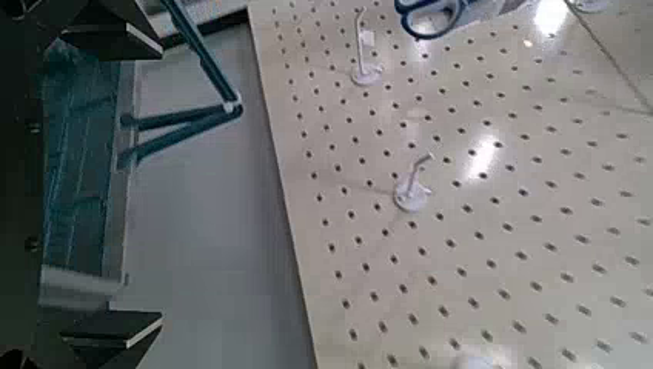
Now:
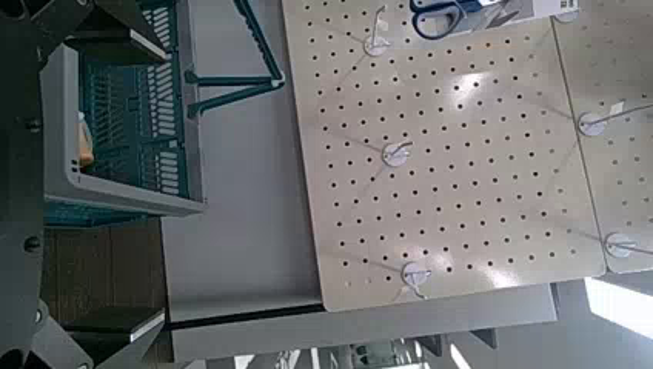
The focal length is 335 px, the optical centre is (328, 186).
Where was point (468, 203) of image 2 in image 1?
[536, 250]
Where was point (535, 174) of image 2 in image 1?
[624, 194]
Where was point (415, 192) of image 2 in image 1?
[450, 244]
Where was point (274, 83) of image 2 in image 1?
[228, 108]
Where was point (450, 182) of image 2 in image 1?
[499, 222]
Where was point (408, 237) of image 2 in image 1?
[455, 314]
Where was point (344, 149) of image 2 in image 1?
[341, 198]
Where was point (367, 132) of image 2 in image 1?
[369, 173]
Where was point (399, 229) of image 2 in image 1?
[438, 303]
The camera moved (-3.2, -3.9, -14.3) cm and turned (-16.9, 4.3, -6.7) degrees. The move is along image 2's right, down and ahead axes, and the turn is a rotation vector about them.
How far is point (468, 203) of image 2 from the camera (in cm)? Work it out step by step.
Same point in image 1: (536, 250)
Lens distortion: small
Corrected for the turn = (536, 250) rotated by (16.9, -4.3, 6.7) degrees = (496, 171)
Shift in y = 171 - 203 = -32 px
Pixels from centre = 171 - 186 = -15 px
Depth = (focal length × move down - pixels from centre × move ahead) / shift = (335 × (-3.9) - (-15) × (-14.3)) / (-32) = (-1306.5 - 214.5) / (-32) = -1521 / (-32) = 47.5 cm
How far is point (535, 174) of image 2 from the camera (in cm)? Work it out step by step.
Same point in image 1: (624, 194)
Lens distortion: small
Corrected for the turn = (624, 194) rotated by (16.9, -4.3, 6.7) degrees = (590, 128)
Shift in x = 590 - 535 = 55 px
Pixels from centre = 590 - 328 = 262 px
Depth = (focal length × move right - pixels from centre × move ahead) / shift = (335 × (-3.2) - 262 × (-14.3)) / 55 = (-1072 - (-3746.6)) / 55 = 2674.6 / 55 = 48.6 cm
